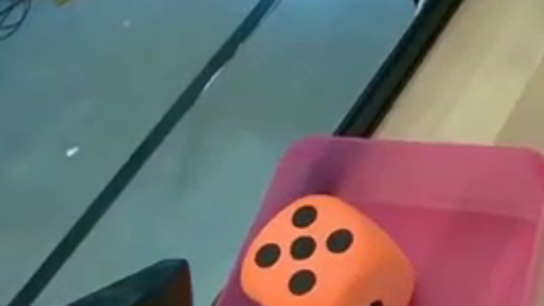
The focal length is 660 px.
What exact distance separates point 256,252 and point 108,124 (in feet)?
6.437

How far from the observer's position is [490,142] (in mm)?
493

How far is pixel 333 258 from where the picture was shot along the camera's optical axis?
1.278ft

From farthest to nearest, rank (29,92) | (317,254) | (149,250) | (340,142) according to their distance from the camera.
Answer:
(29,92)
(149,250)
(340,142)
(317,254)

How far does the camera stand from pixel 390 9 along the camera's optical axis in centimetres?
211.9

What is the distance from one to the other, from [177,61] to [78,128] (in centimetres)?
40.6

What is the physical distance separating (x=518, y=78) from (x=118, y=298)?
489 mm

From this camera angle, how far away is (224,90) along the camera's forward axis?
85.51 inches

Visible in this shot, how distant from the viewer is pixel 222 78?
221.6cm

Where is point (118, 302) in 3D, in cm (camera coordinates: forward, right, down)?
(9.0, -2.0, 2.0)

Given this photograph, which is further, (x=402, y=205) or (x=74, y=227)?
(x=74, y=227)

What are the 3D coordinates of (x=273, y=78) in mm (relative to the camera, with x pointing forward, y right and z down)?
(2118, 11, -237)

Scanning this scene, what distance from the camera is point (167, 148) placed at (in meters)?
2.092

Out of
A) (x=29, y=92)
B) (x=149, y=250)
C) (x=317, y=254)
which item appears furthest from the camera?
(x=29, y=92)

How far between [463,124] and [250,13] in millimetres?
1958

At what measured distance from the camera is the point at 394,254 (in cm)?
40.1

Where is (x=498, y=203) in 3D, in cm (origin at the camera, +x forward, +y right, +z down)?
(44.5, 15.9, 3.6)

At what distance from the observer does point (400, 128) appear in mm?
538

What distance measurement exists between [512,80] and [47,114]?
86.38 inches

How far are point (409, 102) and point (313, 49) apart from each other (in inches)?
63.17

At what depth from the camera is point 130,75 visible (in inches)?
95.67

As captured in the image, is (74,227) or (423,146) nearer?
(423,146)

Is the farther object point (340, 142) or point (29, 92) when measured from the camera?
point (29, 92)
